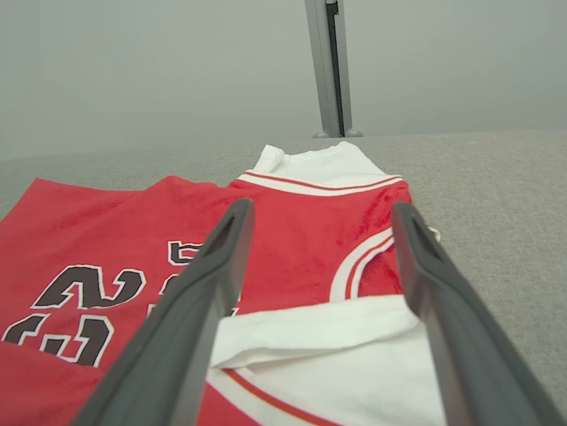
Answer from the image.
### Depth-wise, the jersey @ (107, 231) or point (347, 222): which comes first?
Checking the jersey @ (107, 231) against point (347, 222), the one with less depth is point (347, 222).

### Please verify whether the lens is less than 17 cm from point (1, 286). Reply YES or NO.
NO

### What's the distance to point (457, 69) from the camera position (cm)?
Seen from the camera, point (457, 69) lies at a depth of 58.3 cm.

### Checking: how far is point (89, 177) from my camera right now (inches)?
The camera sees point (89, 177) at a depth of 17.8 in.

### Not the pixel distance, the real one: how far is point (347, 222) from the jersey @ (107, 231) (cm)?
In the real scene, point (347, 222) and the jersey @ (107, 231) are separated by 20.8 cm, point to point.

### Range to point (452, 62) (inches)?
Point (452, 62) is at a depth of 22.8 in.

